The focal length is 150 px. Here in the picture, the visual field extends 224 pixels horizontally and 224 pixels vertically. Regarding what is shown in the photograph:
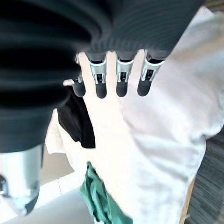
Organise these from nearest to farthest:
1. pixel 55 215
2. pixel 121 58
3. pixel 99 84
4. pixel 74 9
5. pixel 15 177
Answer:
1. pixel 74 9
2. pixel 15 177
3. pixel 121 58
4. pixel 99 84
5. pixel 55 215

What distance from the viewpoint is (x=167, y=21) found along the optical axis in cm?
7.3

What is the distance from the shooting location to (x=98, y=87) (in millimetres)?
178

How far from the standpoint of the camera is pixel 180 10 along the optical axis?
7.0 cm

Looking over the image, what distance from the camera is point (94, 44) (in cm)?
7.9

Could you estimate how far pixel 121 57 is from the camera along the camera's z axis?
0.128 m

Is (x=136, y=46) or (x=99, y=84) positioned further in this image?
(x=99, y=84)

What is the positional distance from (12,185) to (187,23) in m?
0.126

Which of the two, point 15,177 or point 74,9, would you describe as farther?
point 15,177

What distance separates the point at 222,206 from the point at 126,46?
2.941 feet

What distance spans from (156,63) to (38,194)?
133mm

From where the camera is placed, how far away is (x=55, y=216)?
1.592 m

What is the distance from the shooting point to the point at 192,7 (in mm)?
71

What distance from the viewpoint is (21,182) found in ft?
0.268

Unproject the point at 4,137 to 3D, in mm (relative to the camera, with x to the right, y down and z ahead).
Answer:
(-45, 10, 57)

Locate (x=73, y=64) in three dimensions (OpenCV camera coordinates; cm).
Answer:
(-1.7, -2.1, 6.6)

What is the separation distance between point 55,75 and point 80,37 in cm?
1.9

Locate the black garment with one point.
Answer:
(77,121)
